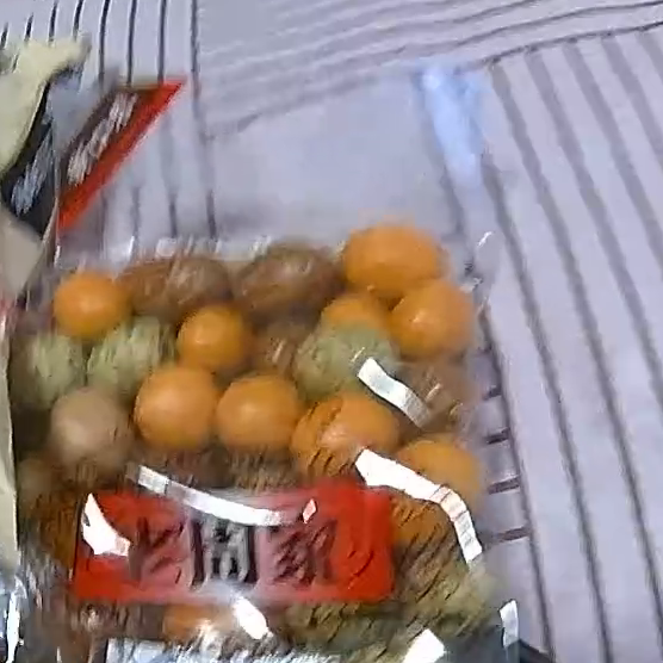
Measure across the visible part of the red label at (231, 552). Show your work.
Actual size ≈ 1.6 cm
Edge pixels: (230, 499), (233, 597)
Apparent size = √((233 - 230)² + (597 - 499)²) = 98 px
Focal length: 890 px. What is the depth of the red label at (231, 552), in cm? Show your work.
Depth = focal length × actual size / apparent size = 890 × 1.6 / 98 = 14.5 cm
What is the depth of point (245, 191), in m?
0.21
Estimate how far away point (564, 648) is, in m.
0.14
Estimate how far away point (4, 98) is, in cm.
18.7
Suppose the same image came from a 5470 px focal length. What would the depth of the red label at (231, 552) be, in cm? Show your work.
Depth = focal length × actual size / apparent size = 5470 × 1.6 / 98 = 89.3 cm
